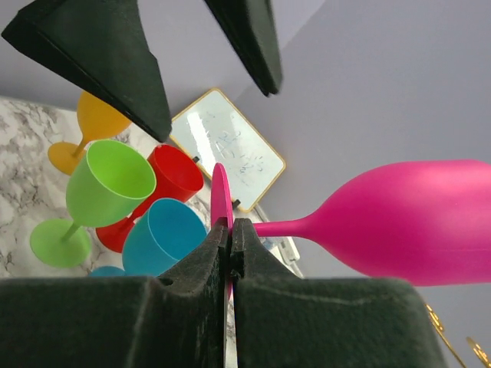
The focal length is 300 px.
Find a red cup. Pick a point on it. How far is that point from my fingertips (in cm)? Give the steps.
Where the fingertips would meet: at (233, 222), depth ≈ 14.9 cm
Red cup: at (179, 176), depth ≈ 45.2 cm
Forward = object depth − fingertip depth = 45.2 − 14.9 = 30.3 cm
Right of the fingertips ≈ -9.3 cm
Down from the fingertips ≈ -3.1 cm
Total distance = √(forward² + right² + down²) = √(30.3² + (-9.3)² + (-3.1)²) = 31.8 cm
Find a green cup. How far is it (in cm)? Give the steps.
Position in the image: (113, 179)
Opposite edges: (35, 255), (138, 152)
Apparent span = √((138 − 35)² + (255 − 152)²) = 146 px
True span ≈ 18.3 cm
Distance from the camera = focal length × true span / apparent span = 300 × 18.3 / 146 = 37.6 cm
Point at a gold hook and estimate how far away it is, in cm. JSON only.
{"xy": [472, 344], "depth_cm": 50.8}
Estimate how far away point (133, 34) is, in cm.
15.0
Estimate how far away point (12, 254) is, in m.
0.354
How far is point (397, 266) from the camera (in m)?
0.163
